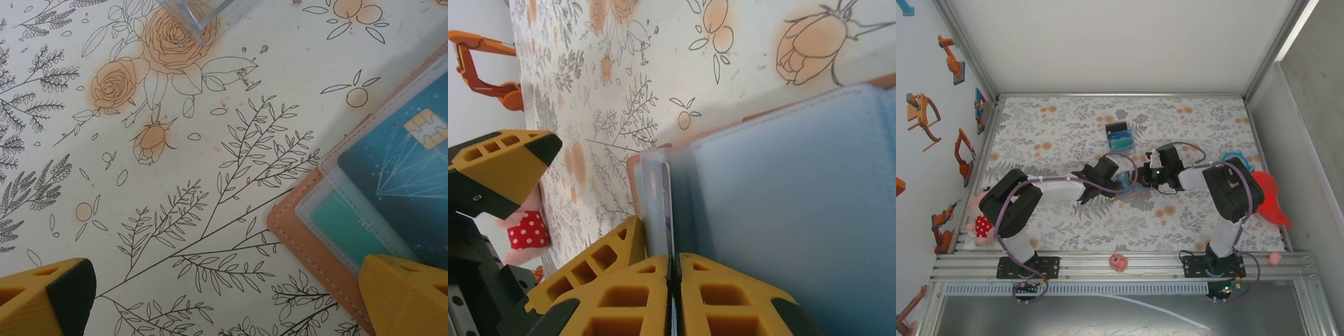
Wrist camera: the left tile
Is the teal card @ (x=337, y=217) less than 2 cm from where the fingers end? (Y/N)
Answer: N
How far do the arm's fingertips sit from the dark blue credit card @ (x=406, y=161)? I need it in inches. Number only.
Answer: 2.8
